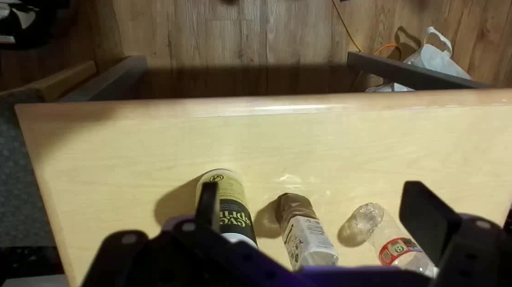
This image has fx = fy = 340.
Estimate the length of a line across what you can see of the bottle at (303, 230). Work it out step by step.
Physical size: about 6.4 cm
Opposite edges: (282, 238), (320, 225)
Size in the image = sqrt((320 - 282)^2 + (238 - 225)^2) = 40 px
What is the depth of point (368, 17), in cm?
126.2
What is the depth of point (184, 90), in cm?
129.4
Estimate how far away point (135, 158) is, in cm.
56.0
